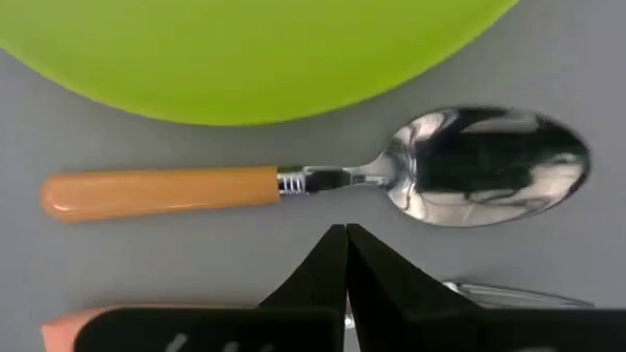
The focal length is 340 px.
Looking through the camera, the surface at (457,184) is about 12.3 centimeters away.
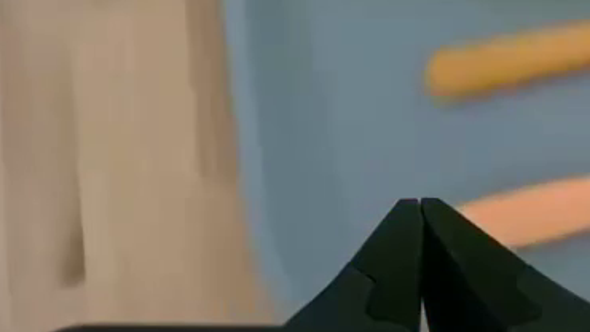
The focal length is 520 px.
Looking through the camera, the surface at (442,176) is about 19.1 centimeters away.
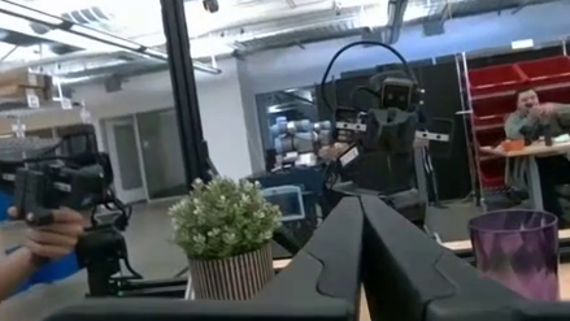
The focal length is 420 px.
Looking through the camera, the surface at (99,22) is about 440.7 centimeters away.
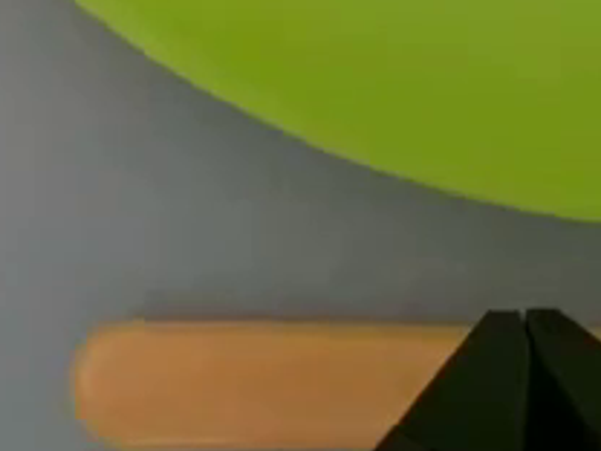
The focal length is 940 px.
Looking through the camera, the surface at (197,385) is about 13.4 centimeters away.
